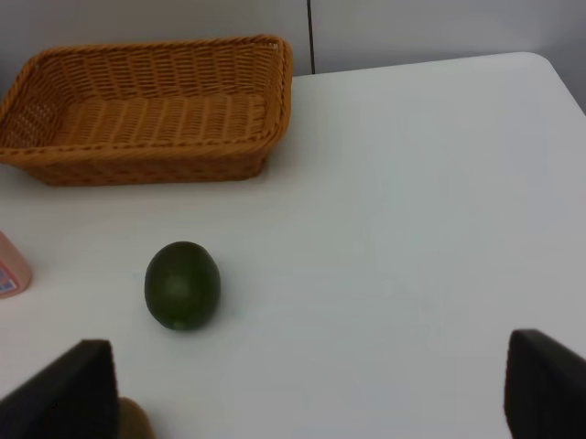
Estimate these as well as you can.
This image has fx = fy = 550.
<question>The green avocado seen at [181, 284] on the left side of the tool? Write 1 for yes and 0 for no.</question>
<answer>1</answer>
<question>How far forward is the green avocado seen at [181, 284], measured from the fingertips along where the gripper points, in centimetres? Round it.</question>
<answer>Approximately 26 cm</answer>
